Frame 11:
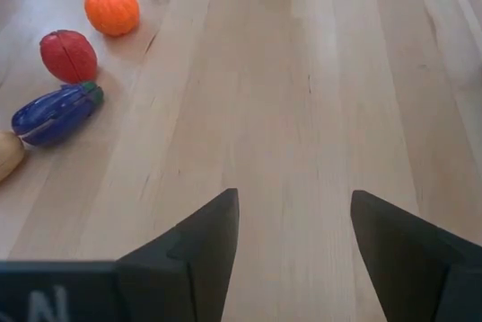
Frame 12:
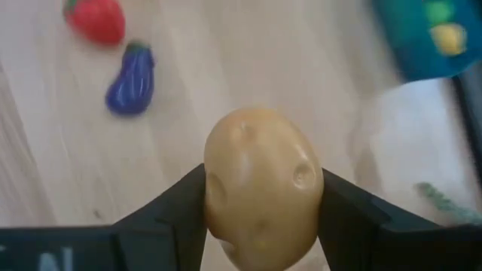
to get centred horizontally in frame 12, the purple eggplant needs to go right.
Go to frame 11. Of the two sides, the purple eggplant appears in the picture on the left.
